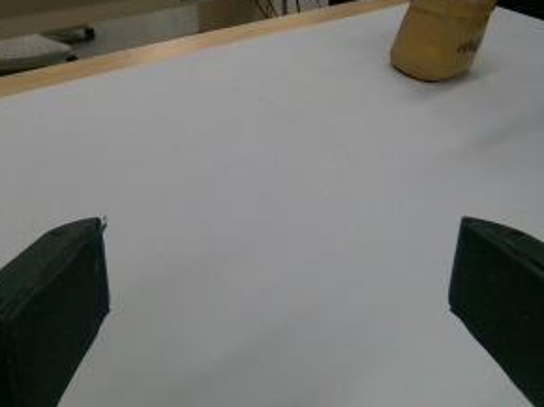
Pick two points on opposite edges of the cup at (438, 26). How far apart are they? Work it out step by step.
True size ≈ 7.6 cm
Endpoints: (406, 14), (481, 43)
Size in pixels = sqrt((481 - 406)^2 + (43 - 14)^2) = 80 px
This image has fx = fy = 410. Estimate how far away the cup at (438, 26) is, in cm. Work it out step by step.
Distance = focal length * true size / size in pixels = 410 * 7.6 / 80 = 39.0 cm
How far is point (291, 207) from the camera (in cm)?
26.6
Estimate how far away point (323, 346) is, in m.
0.195
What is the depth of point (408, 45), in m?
0.390
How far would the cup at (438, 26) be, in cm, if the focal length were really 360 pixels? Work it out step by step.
Distance = focal length * true size / size in pixels = 360 * 7.6 / 80 = 34.2 cm
